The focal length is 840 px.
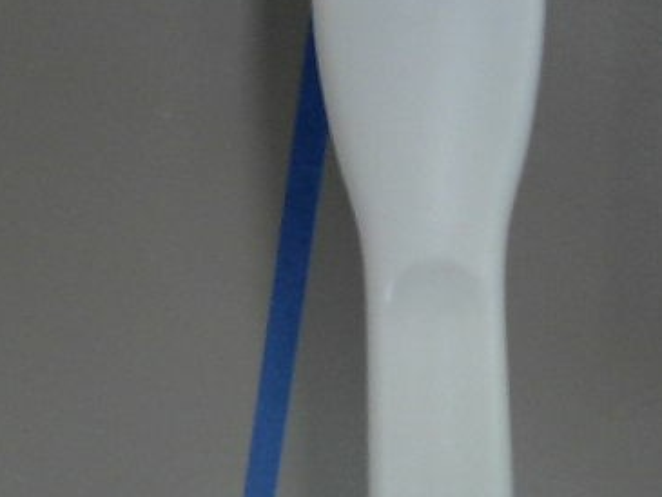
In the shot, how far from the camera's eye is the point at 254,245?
0.838 feet

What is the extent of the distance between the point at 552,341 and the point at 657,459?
0.049 metres

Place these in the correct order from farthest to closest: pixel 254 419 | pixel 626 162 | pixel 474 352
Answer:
pixel 254 419 → pixel 626 162 → pixel 474 352

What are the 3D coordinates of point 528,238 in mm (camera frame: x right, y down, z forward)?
(59, -3, 247)

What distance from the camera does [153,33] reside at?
0.252 m

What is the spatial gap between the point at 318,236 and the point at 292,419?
58 millimetres

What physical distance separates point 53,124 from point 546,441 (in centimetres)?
17.8

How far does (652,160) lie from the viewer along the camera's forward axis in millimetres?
240

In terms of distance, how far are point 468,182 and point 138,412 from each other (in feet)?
0.574

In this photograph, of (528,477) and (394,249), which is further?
(528,477)

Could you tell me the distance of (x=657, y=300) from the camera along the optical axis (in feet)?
0.800

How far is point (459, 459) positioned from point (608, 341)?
5.67 inches

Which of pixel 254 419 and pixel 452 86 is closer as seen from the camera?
pixel 452 86

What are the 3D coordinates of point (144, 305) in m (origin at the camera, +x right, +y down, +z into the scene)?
(-0.058, 0.018, 0.262)

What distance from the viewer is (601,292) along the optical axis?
246 mm

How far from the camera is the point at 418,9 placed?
0.125 m

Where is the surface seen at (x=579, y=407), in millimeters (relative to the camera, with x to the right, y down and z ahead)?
(76, 48, 250)

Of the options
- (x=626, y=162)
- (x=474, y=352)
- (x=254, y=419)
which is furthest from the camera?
(x=254, y=419)

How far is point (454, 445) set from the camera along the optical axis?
119 mm

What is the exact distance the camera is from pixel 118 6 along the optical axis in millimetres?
253

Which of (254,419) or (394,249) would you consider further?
(254,419)

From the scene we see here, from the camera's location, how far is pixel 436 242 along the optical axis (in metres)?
0.123
